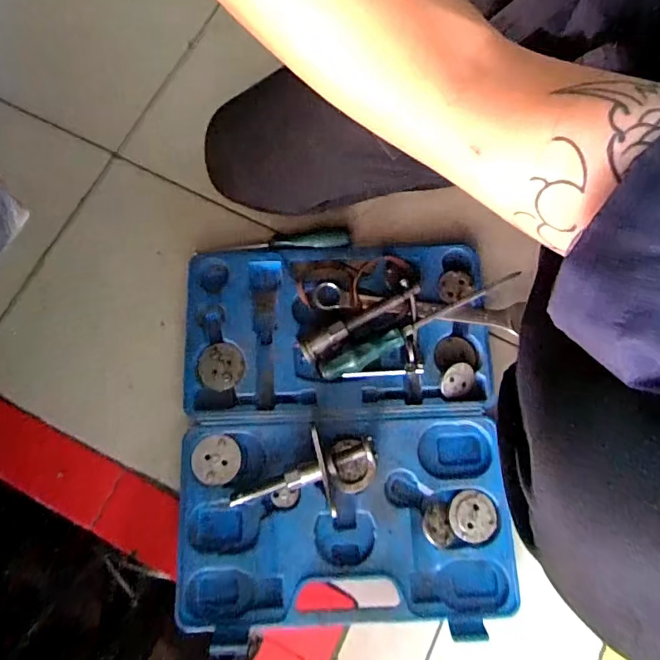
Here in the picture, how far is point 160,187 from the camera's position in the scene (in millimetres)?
633

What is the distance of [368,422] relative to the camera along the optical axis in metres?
0.54

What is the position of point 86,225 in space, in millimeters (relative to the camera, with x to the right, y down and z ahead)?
(-308, -132, 620)

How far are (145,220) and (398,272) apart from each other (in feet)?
1.07

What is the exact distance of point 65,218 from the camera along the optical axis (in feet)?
2.04

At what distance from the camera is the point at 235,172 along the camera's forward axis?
52.9cm

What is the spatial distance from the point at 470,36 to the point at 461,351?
0.39m

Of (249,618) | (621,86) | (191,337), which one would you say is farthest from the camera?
(191,337)

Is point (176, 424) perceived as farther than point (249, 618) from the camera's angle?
Yes

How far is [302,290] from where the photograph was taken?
57.0 centimetres

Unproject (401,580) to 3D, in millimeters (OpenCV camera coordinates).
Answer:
(69, 243, 495)

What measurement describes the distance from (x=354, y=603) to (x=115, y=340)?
0.39 m

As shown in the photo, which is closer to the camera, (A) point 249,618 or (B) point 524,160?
(B) point 524,160

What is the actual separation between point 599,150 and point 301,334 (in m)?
0.40

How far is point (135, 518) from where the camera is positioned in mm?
551

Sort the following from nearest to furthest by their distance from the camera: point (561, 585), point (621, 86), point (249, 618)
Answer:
point (621, 86) < point (561, 585) < point (249, 618)

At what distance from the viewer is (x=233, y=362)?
0.57m

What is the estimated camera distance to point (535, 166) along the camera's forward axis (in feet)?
0.63

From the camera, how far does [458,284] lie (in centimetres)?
56.5

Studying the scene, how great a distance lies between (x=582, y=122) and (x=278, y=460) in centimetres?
42.8

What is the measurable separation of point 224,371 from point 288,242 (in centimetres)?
16.9

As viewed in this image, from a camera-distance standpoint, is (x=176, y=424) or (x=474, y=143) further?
(x=176, y=424)

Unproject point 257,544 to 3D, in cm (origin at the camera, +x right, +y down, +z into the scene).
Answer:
(-7.6, 22.2, 52.6)
